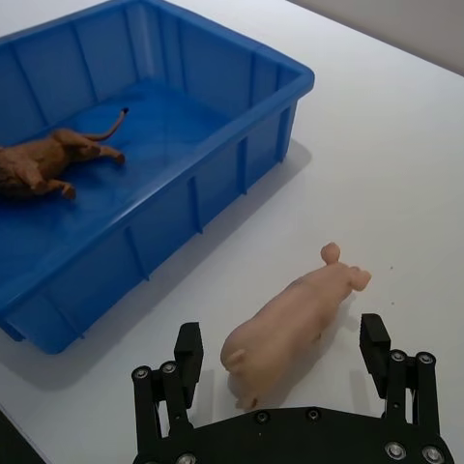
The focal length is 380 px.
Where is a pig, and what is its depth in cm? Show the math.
Position in the image: (296, 313)
Opposite edges: (233, 383), (340, 262)
Span in the image = sqrt((340 - 233)^2 + (383 - 262)^2) = 162 px
Physical span: about 8.1 cm
Distance = focal length * physical span / span in the image = 380 * 8.1 / 162 = 19.0 cm
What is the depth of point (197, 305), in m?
0.224
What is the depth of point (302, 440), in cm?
10.4
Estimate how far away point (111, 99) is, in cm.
32.8
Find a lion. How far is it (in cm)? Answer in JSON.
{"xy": [35, 164], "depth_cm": 23.6}
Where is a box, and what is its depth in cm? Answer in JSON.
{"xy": [296, 81], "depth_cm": 25.0}
